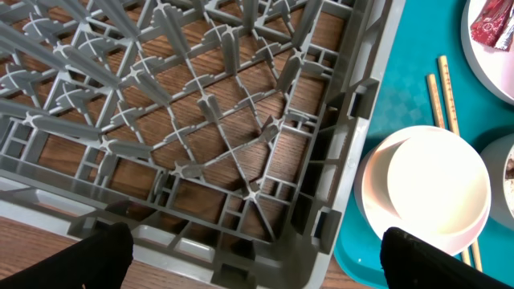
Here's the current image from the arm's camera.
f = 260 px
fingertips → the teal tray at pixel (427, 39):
31.4 cm
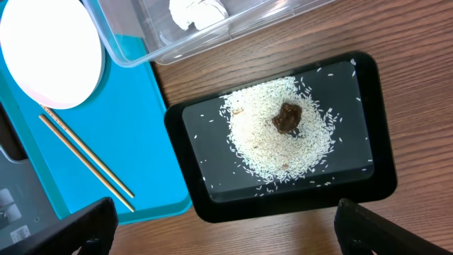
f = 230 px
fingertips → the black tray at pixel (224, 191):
28.5 cm
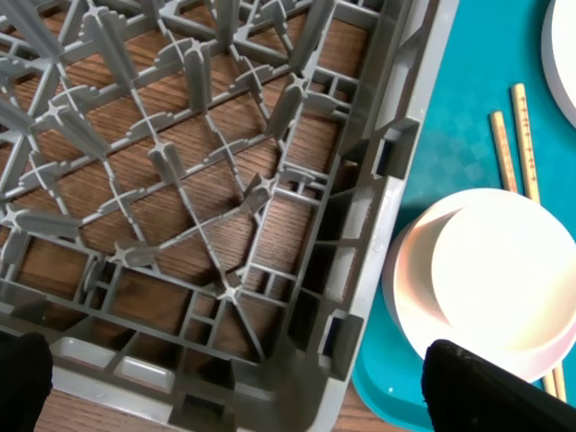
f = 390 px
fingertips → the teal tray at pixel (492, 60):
31.4 cm
